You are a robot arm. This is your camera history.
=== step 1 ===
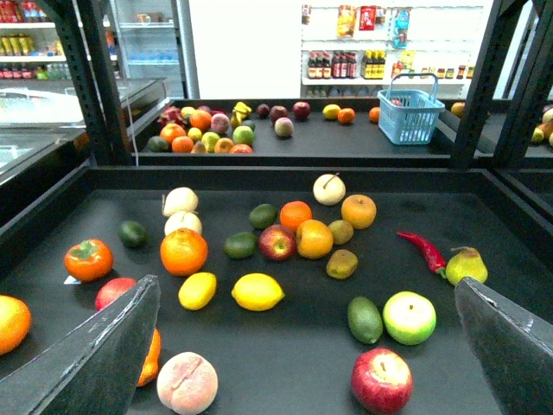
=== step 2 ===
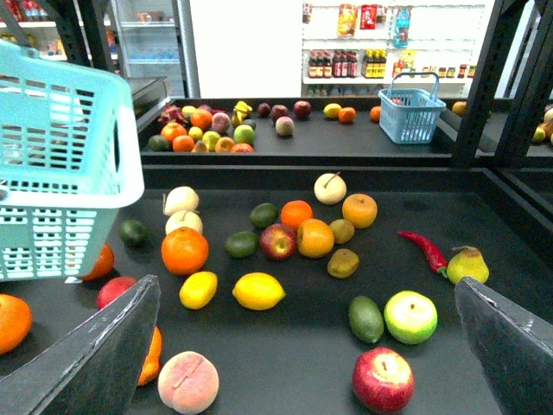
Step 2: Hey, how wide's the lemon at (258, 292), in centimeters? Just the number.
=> 8.1
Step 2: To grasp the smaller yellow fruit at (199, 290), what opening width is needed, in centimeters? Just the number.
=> 8.0
